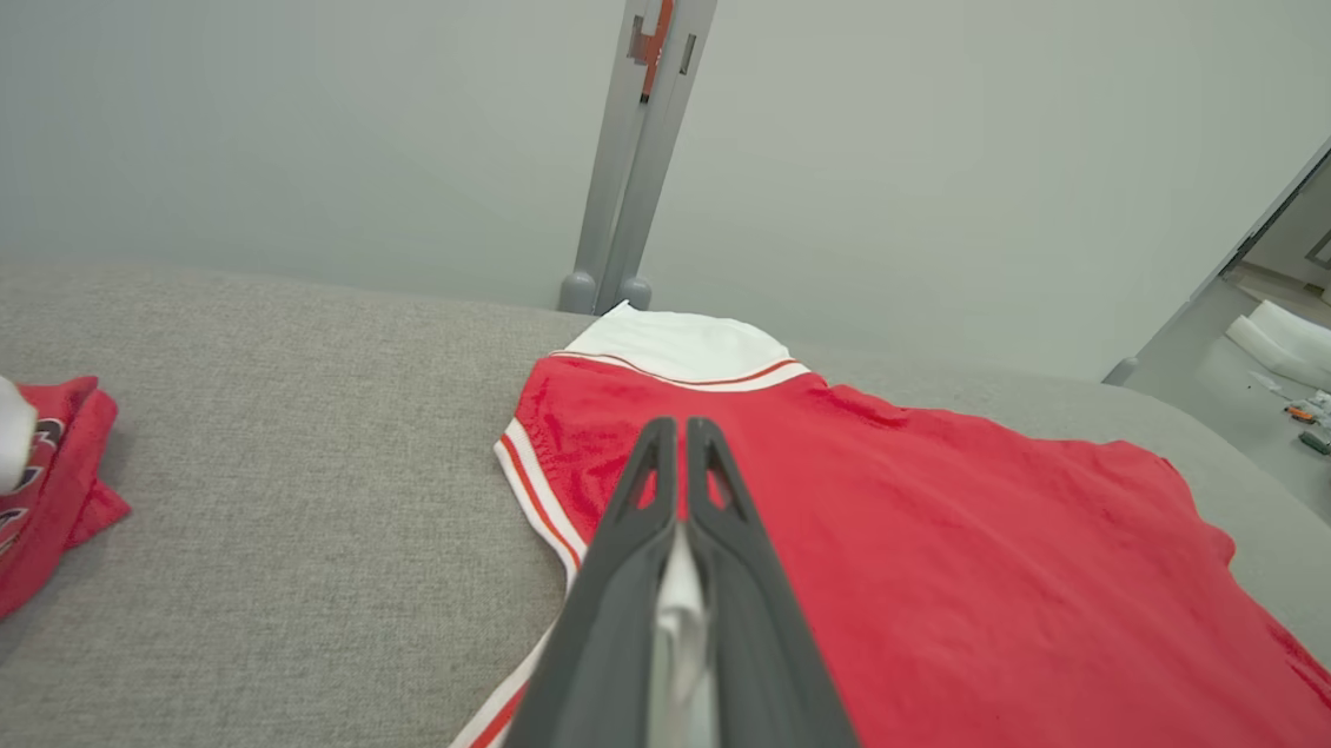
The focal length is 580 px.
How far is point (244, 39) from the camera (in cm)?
45.6
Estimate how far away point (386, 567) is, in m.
0.197
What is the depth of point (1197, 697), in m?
0.241
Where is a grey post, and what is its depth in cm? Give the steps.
Location: (637, 140)
Edge pixels: (597, 146), (669, 162)
Size in pixels = √((669 − 597)² + (162 − 146)²) = 74 px
Physical size ≈ 7.8 cm
Distance = focal length × physical size / size in pixels = 580 × 7.8 / 74 = 61.1 cm
